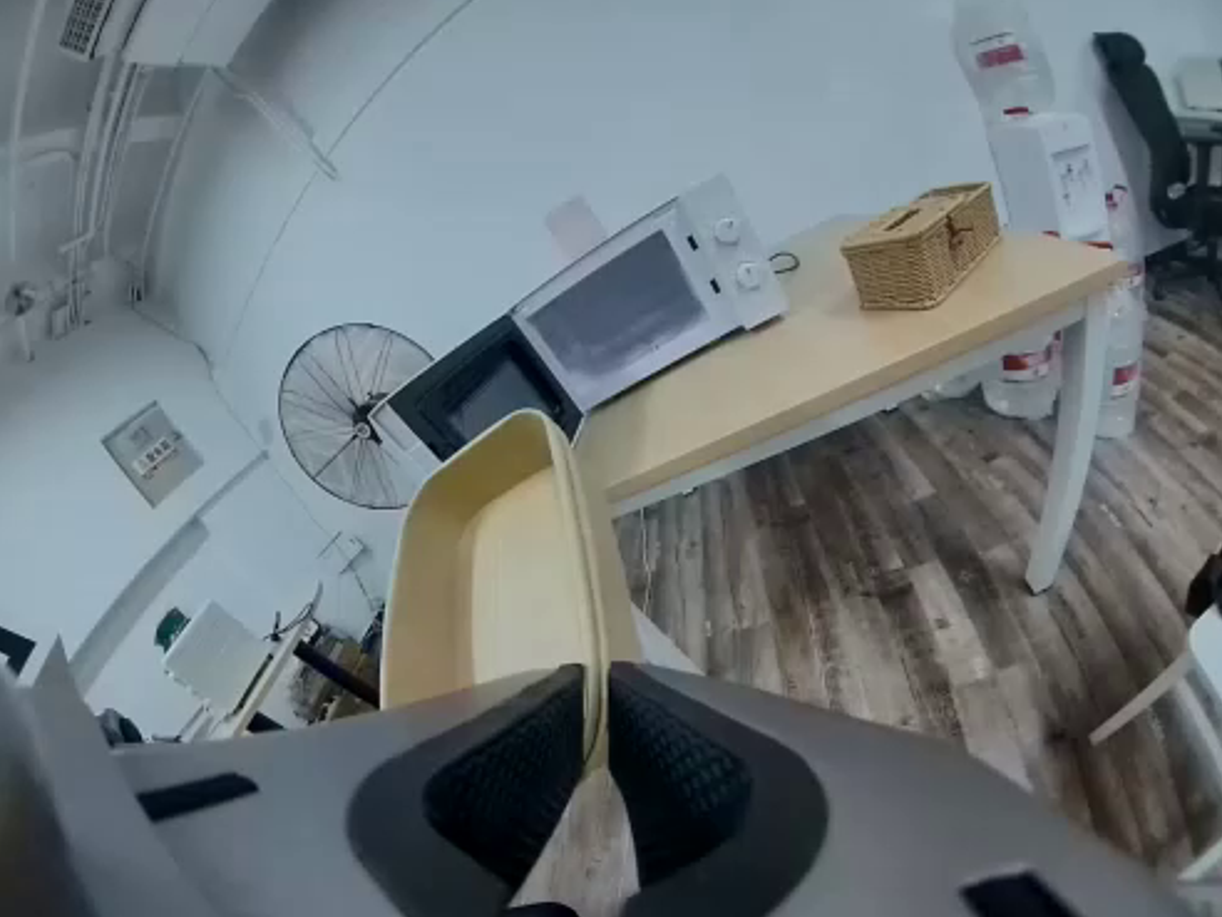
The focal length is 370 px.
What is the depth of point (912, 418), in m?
1.26
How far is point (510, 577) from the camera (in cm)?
20.5
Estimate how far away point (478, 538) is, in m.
0.23
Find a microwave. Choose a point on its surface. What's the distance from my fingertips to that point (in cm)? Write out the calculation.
Where the fingertips would meet: pixel (572, 668), depth: about 10.7 cm
Microwave: pixel (686, 277), depth: about 60.7 cm
Forward = object depth - fingertip depth = 60.7 - 10.7 = 50.0 cm
Right of the fingertips: about 16.9 cm
Down from the fingertips: about -43.6 cm
Total distance = sqrt(forward^2 + right^2 + down^2) = sqrt(50.0^2 + 16.9^2 + (-43.6)^2) = 68.5 cm
